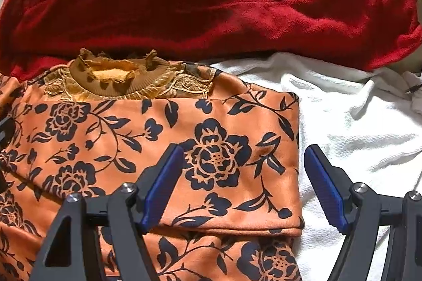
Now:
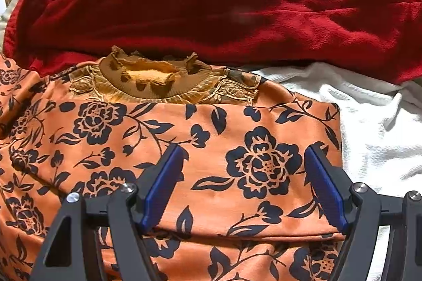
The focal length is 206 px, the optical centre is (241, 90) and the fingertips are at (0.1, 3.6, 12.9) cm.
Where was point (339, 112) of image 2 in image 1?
[297, 102]
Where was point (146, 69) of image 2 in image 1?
[109, 68]
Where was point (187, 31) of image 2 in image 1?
[152, 29]
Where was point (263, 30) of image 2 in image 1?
[223, 23]
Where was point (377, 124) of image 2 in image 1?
[343, 113]
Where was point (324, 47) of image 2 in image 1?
[285, 36]
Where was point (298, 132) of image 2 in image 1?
[249, 123]
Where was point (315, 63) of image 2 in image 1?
[277, 53]
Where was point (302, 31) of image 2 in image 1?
[261, 22]
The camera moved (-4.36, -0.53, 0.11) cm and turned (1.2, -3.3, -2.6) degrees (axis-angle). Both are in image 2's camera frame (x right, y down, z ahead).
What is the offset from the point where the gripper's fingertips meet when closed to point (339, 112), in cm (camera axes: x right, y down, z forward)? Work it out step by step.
Same point in image 1: (297, 102)
Lens distortion: too large to triangulate
Depth: about 24.9 cm
Right of the camera: about 12.8 cm
Down from the camera: about 2.9 cm
Offset = (right, down, depth) - fingertips = (12.8, 2.9, 24.9) - (0.1, 3.6, 12.9) = (12.7, -0.7, 12.0) cm
Between the fingers? no
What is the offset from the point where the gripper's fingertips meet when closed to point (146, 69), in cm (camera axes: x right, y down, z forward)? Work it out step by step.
Same point in image 1: (109, 68)
Lens distortion: too large to triangulate
Depth: about 27.6 cm
Right of the camera: about -13.8 cm
Down from the camera: about -3.0 cm
Offset = (right, down, depth) - fingertips = (-13.8, -3.0, 27.6) - (0.1, 3.6, 12.9) = (-13.9, -6.6, 14.7) cm
Between the fingers? no
